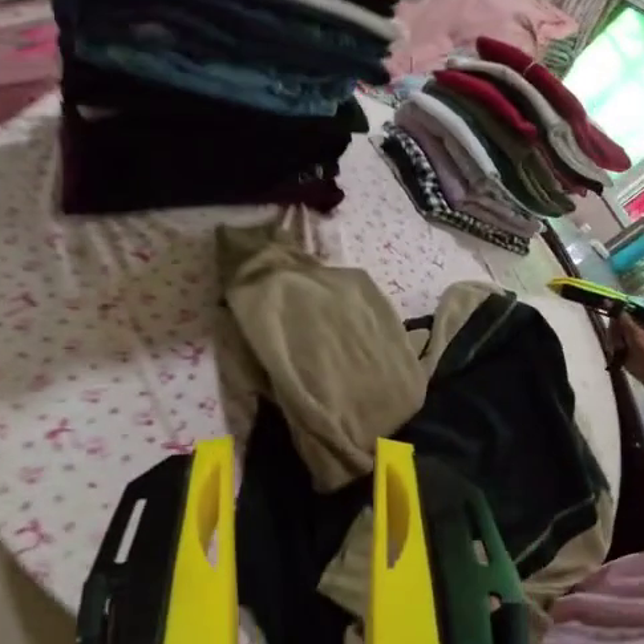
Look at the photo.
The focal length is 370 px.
(1) What's the depth to the surface at (x=547, y=400)? Report lengths in m. Round it. Tell me briefly.
Solution: Around 0.58 meters.
(2) Does the camera see the surface at (x=547, y=211) at a greater distance than the surface at (x=207, y=298)? (Y/N)
Solution: Y
(3) how far apart the surface at (x=252, y=165) and the surface at (x=547, y=400)
Report lengths in m. Round it. Tell me briefly.
Solution: Looks like 0.59 meters.
